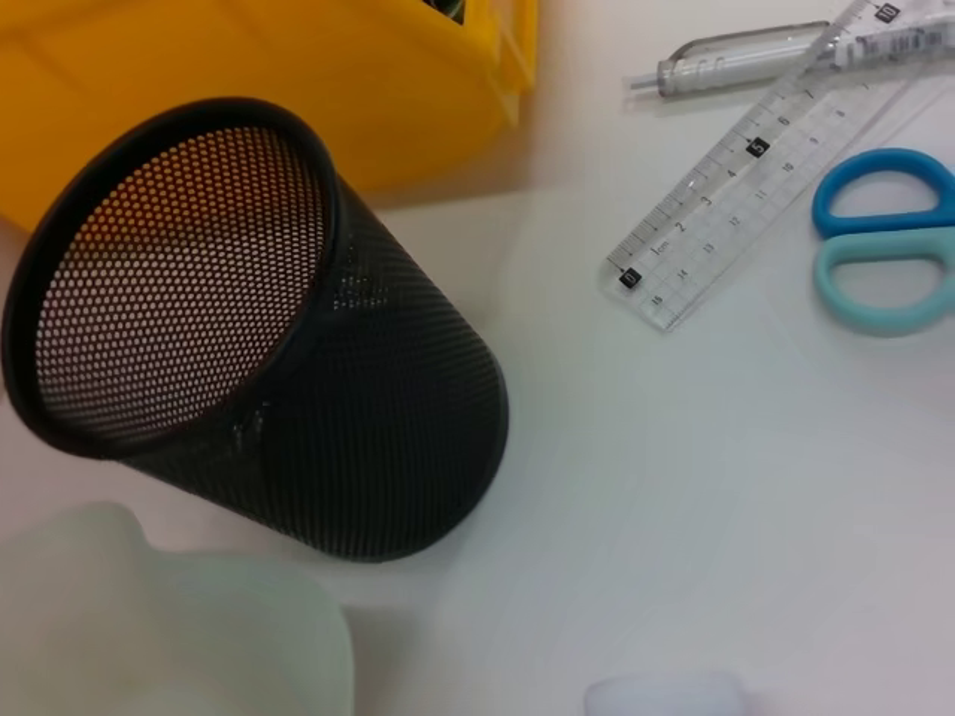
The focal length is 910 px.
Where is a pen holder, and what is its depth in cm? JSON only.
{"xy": [297, 388], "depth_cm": 17.5}
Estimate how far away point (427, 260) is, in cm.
29.5
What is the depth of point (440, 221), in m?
0.300
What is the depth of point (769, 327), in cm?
24.2
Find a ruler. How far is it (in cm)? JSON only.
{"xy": [748, 194], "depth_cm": 25.6}
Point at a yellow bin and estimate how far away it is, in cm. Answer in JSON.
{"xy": [297, 88], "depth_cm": 25.9}
